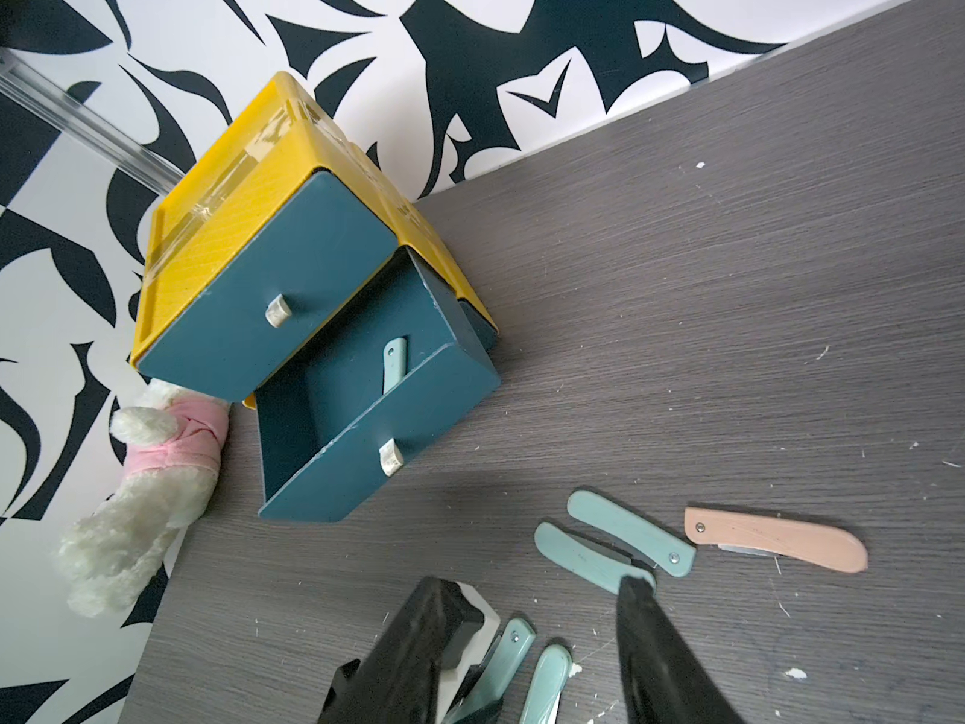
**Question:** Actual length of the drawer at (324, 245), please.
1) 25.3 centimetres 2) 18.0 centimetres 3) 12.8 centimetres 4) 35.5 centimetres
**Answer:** 2

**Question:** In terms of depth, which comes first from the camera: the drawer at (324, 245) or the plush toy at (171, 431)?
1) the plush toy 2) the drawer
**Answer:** 2

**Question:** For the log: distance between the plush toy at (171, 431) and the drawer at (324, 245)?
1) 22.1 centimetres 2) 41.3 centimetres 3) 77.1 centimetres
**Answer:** 2

